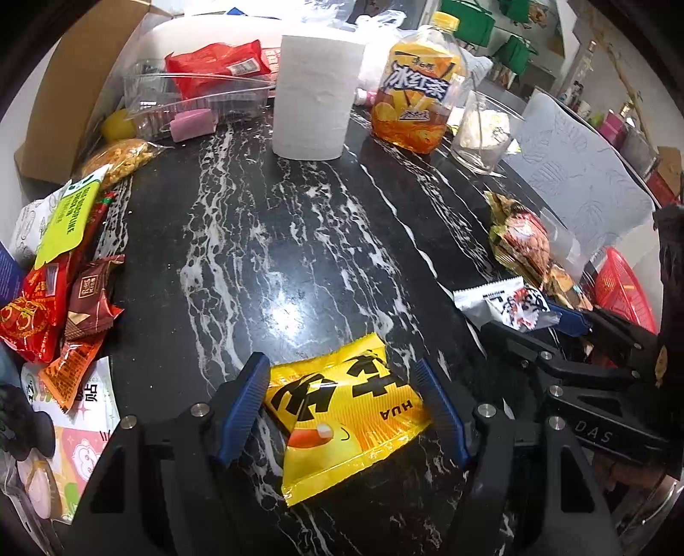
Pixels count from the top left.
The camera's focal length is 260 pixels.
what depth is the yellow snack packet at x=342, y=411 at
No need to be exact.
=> 9 centimetres
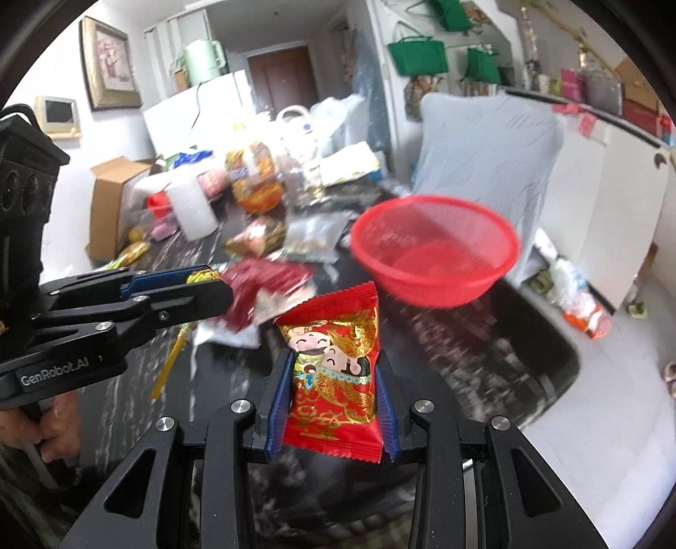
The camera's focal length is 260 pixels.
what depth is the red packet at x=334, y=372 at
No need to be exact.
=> 10 centimetres
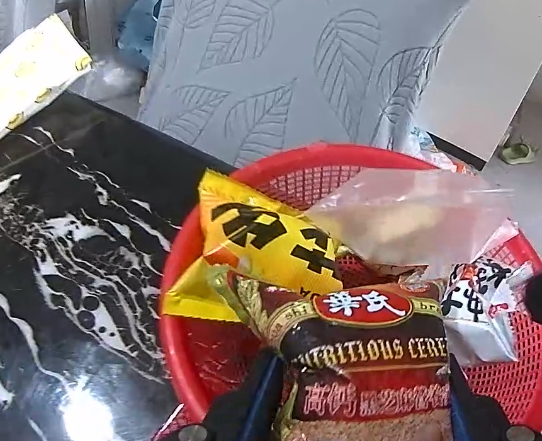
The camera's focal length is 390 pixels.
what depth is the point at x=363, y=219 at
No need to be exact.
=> 16 centimetres
